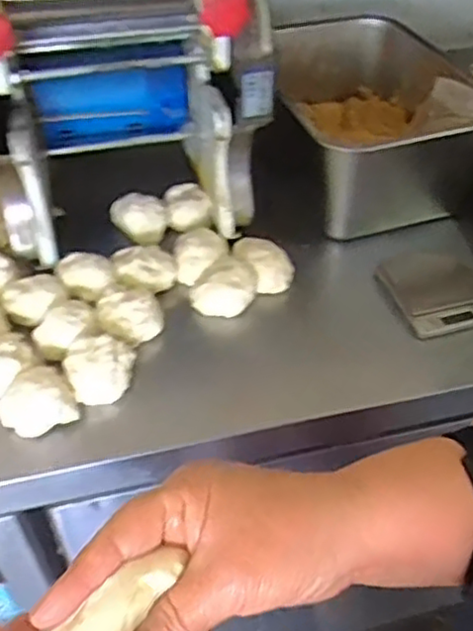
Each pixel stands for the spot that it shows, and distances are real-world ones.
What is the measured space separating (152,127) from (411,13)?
71.8 cm

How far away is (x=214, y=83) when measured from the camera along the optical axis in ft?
2.534

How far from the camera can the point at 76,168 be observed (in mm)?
969

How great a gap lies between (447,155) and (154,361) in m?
0.430

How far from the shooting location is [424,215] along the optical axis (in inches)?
34.46

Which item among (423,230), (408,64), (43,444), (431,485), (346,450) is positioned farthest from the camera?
(408,64)

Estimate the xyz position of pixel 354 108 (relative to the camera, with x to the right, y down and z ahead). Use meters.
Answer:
(0.185, -0.321, 1.046)

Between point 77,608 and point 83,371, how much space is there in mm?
422

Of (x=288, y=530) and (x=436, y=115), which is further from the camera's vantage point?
(x=436, y=115)

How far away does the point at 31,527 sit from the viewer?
71.4cm

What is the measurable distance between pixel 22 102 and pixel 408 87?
590 mm

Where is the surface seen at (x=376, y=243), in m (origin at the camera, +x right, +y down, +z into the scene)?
(0.177, -0.090, 0.842)

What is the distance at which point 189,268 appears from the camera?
818mm

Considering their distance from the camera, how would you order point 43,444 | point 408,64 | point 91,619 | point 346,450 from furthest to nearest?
1. point 408,64
2. point 346,450
3. point 43,444
4. point 91,619

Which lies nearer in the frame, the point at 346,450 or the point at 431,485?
the point at 431,485

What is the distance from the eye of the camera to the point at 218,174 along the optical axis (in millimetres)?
816

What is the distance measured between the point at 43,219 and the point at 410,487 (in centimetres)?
59.7

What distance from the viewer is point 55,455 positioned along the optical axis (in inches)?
26.55

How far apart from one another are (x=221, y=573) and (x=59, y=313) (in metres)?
0.517

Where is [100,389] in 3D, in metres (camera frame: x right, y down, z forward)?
(-0.135, 0.074, 0.681)

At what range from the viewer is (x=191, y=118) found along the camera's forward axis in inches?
34.78

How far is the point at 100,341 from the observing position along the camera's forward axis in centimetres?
70.3

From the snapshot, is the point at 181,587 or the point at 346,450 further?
the point at 346,450
